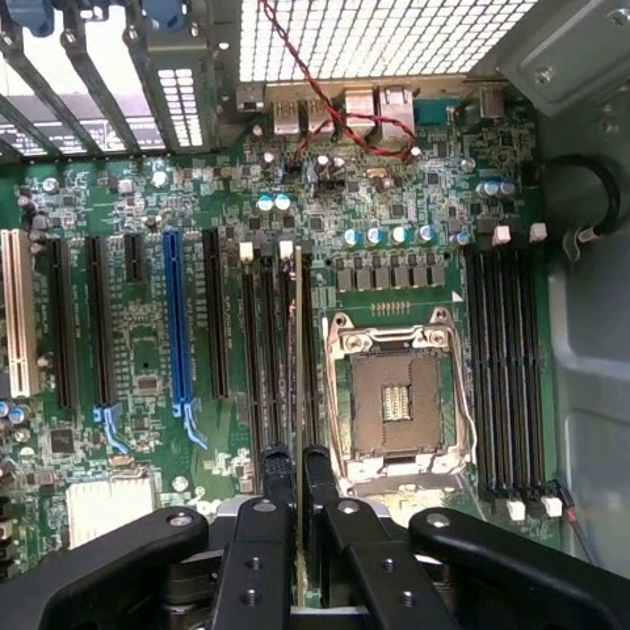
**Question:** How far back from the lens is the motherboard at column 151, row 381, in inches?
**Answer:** 11.0 inches

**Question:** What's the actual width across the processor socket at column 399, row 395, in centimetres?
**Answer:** 7.4 centimetres

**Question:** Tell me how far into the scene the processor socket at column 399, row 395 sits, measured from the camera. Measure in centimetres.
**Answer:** 28.4 centimetres

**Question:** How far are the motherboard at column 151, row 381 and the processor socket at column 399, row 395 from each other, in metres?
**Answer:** 0.136 metres

